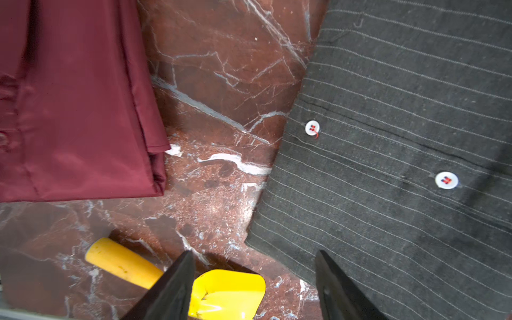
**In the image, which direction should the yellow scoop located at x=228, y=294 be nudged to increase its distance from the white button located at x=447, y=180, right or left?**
left

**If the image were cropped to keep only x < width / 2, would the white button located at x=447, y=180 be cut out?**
yes

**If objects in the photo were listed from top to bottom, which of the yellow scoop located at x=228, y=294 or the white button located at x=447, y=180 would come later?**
the yellow scoop

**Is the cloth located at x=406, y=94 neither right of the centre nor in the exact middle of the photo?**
no

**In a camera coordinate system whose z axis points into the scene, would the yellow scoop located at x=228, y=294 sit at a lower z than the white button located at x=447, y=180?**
no

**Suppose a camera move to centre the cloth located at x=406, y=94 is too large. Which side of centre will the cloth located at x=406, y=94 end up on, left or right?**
left

